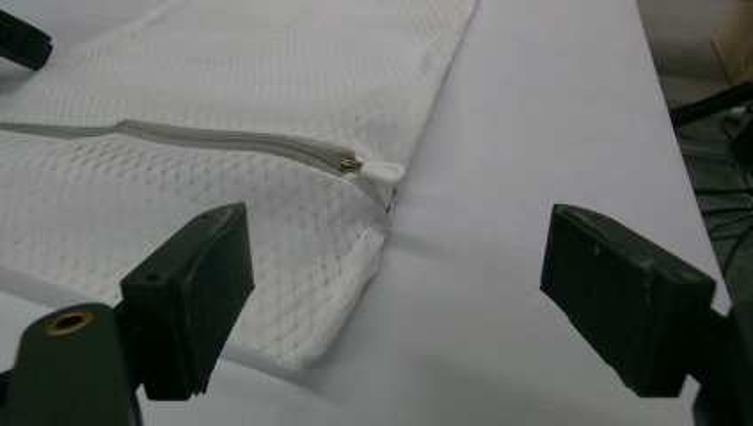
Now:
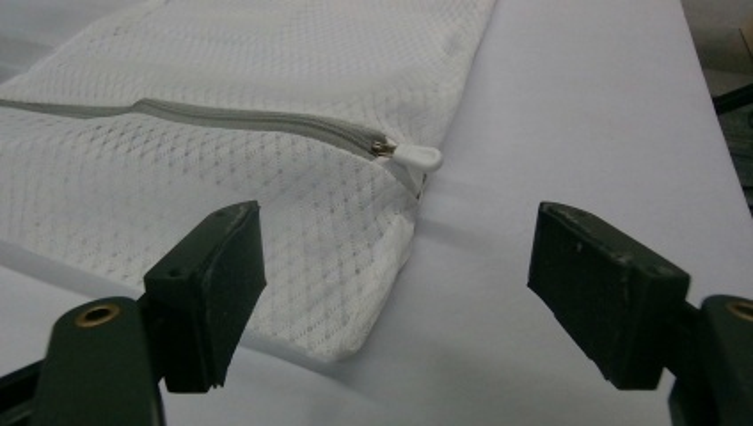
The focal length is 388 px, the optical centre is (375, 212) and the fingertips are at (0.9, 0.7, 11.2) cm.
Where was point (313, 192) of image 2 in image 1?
[284, 208]
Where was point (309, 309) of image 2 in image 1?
[279, 320]
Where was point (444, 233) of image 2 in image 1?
[415, 244]
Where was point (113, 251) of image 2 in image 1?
[91, 267]
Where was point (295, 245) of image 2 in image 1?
[267, 259]
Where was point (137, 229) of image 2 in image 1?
[115, 246]
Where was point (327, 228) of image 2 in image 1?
[298, 242]
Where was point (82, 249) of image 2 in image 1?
[60, 265]
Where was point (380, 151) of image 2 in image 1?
[349, 168]
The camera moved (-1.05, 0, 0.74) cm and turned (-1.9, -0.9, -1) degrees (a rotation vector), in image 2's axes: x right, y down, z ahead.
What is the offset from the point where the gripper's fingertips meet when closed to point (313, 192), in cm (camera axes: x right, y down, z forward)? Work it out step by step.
Same point in image 1: (284, 208)
Lens distortion: small
With the camera's turn undone = (284, 208) rotated by (1.9, 0.9, 1) degrees = (291, 194)
Disparity in x = 291 − 313 = -22 px
Pixels from centre = 291 − 375 = -84 px
Depth = (focal length × move right − pixels from centre × move ahead) ÷ disparity = (388 × (-1.05) − (-84) × 0.74) ÷ (-22) = (-407.4 − (-62.16)) ÷ (-22) = -345.24 ÷ (-22) = 15.7 cm
Right of the camera = (x − centre x) × depth ÷ focal length = (313 − 375) × 15.7 ÷ 388 = -2.5 cm
Down from the camera = (y − centre y) × depth ÷ focal length = (192 − 212) × 15.7 ÷ 388 = -0.8 cm
From the fingertips = (right, down, depth) − fingertips = (-2.5, -0.8, 15.7) − (0.9, 0.7, 11.2) = (-3.4, -1.5, 4.5) cm
Is that point where the fingertips would close? no
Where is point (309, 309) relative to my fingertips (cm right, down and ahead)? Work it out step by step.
Same point in image 1: (279, 320)
Lens distortion: small
With the camera's turn undone = (279, 320) rotated by (1.9, 0.9, 1) degrees = (284, 304)
Disparity in x = 284 − 309 = -25 px
Pixels from centre = 284 − 375 = -91 px
Depth = (focal length × move right − pixels from centre × move ahead) ÷ disparity = (388 × (-1.05) − (-91) × 0.74) ÷ (-25) = (-407.4 − (-67.34)) ÷ (-25) = -340.06 ÷ (-25) = 13.6 cm
Right of the camera = (x − centre x) × depth ÷ focal length = (309 − 375) × 13.6 ÷ 388 = -2.3 cm
Down from the camera = (y − centre y) × depth ÷ focal length = (309 − 212) × 13.6 ÷ 388 = 3.4 cm
From the fingertips = (right, down, depth) − fingertips = (-2.3, 3.4, 13.6) − (0.9, 0.7, 11.2) = (-3.2, 2.7, 2.4) cm
Is that point where the fingertips would close? no
